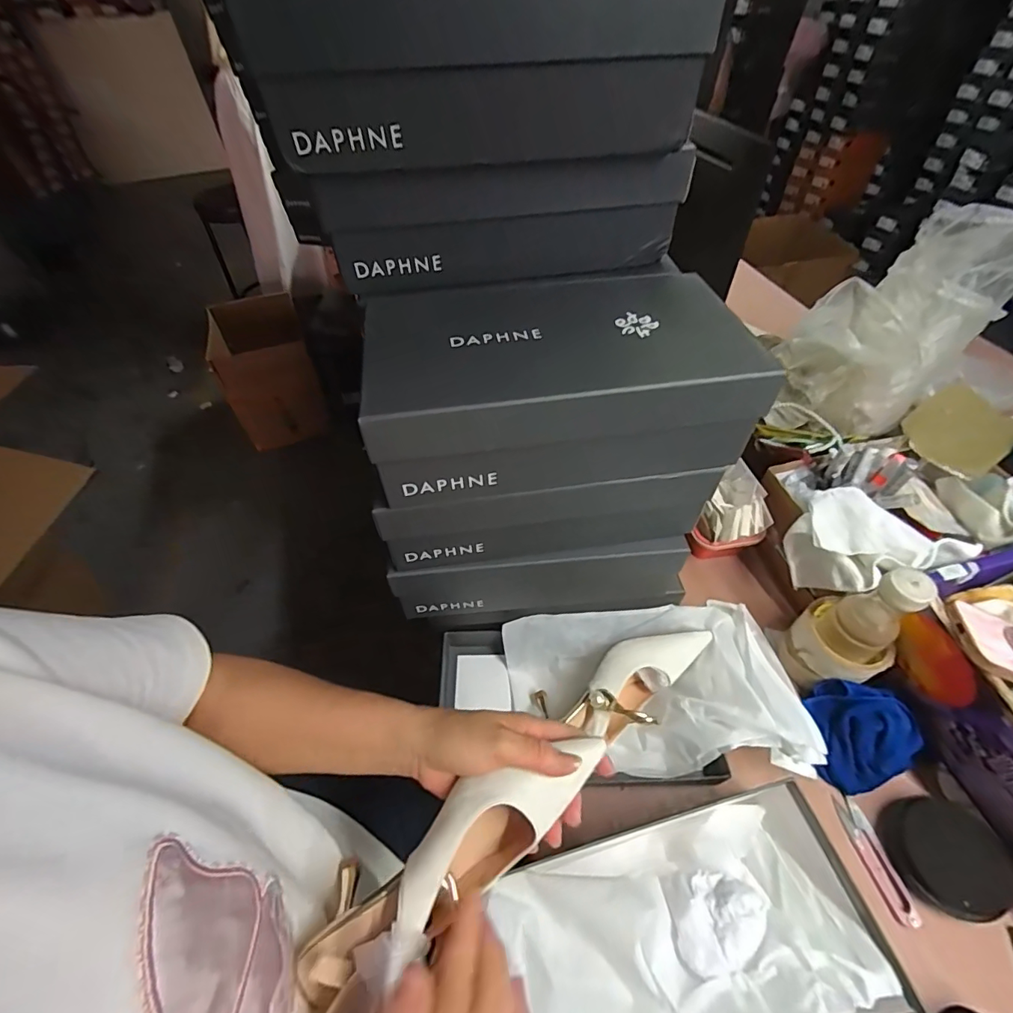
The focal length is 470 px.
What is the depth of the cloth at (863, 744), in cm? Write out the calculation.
Edge pixels: (802, 698), (921, 750)
True size across the view ≈ 13.9 cm
Apparent size = √((921 − 802)² + (750 − 698)²) = 130 px
Depth = focal length × true size / apparent size = 470 × 13.9 / 130 = 50.3 cm
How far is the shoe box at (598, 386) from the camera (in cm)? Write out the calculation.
Edge pixels: (360, 415), (780, 367)
True size across the view ≈ 36.6 cm
Apparent size = √((780 − 360)² + (415 − 367)²) = 423 px
Depth = focal length × true size / apparent size = 470 × 36.6 / 423 = 40.7 cm
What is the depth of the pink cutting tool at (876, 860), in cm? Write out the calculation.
Edge pixels: (837, 793), (913, 928)
True size across the view ≈ 15.1 cm
Apparent size = √((913 − 837)² + (928 − 793)²) = 155 px
Depth = focal length × true size / apparent size = 470 × 15.1 / 155 = 45.8 cm
